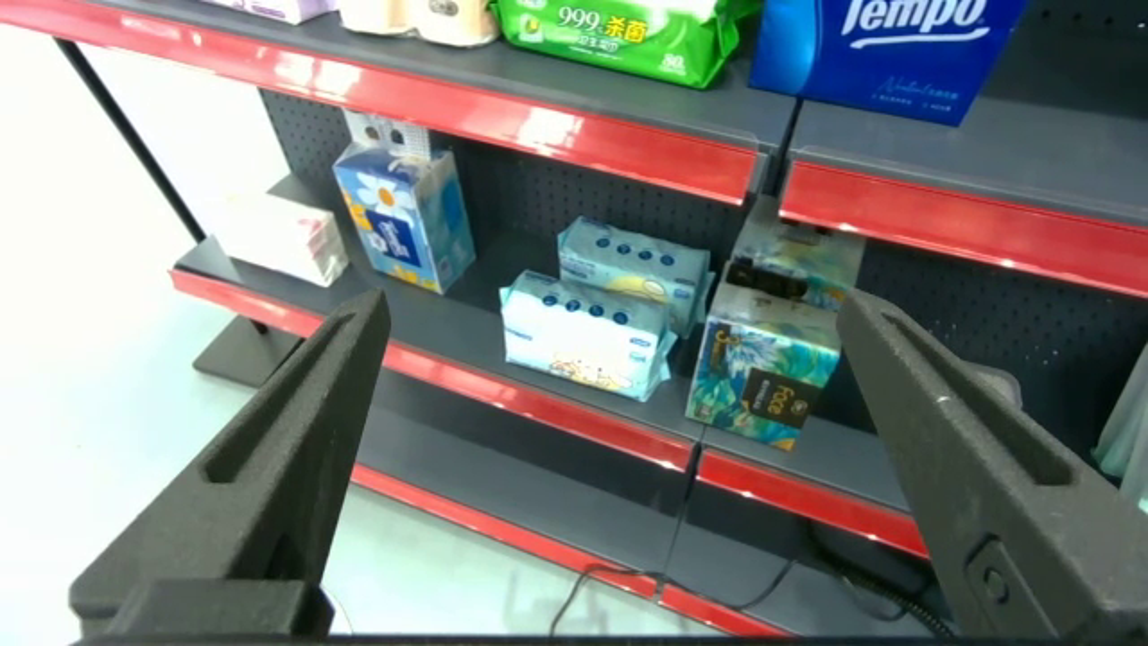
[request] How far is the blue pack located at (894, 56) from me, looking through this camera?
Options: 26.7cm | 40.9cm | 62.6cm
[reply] 40.9cm
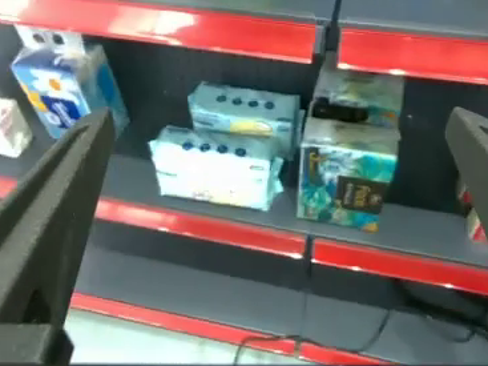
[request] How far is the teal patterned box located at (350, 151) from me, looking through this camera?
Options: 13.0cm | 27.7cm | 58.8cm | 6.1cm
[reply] 58.8cm
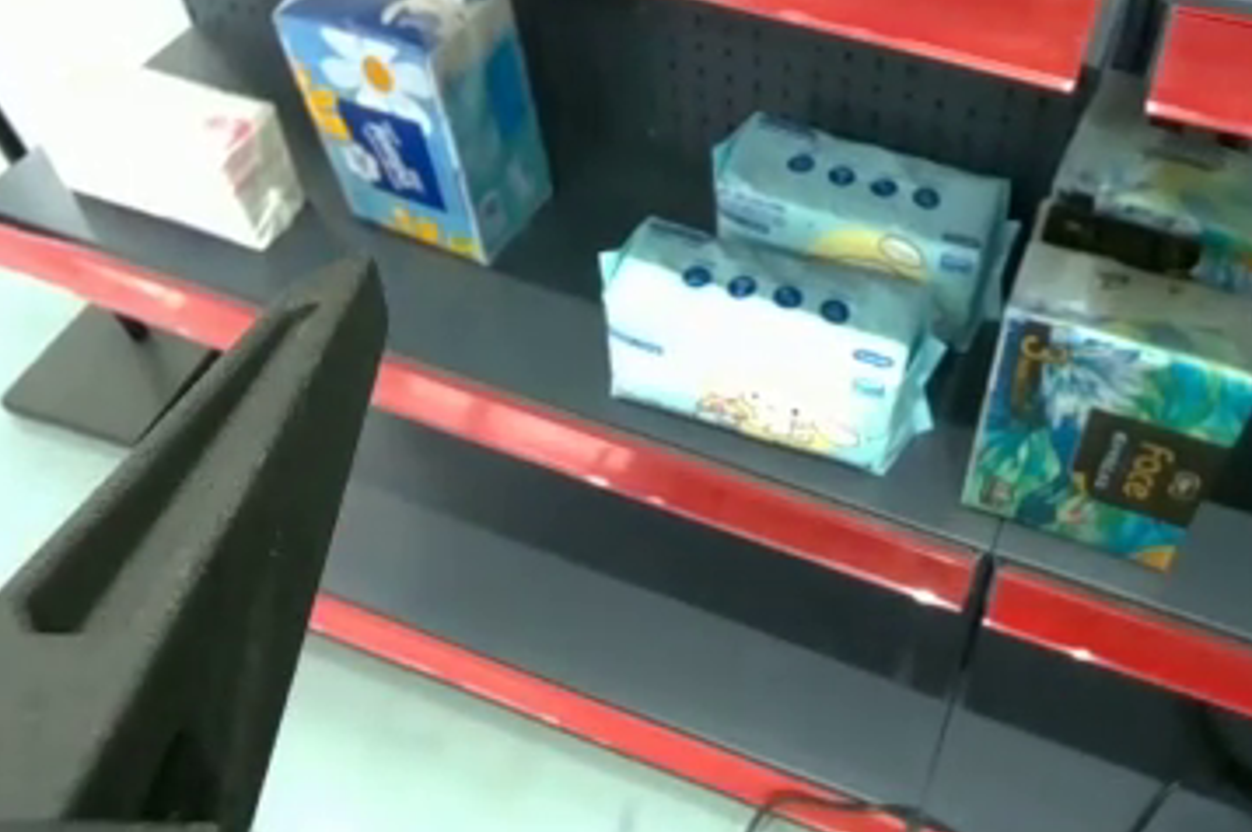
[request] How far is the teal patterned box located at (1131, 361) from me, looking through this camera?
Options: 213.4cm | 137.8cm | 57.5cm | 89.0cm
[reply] 57.5cm
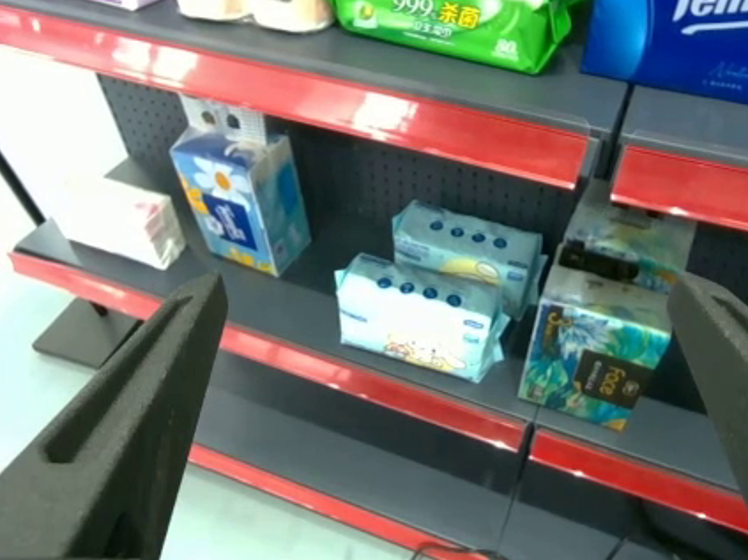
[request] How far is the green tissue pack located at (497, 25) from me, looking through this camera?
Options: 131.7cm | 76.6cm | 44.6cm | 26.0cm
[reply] 44.6cm
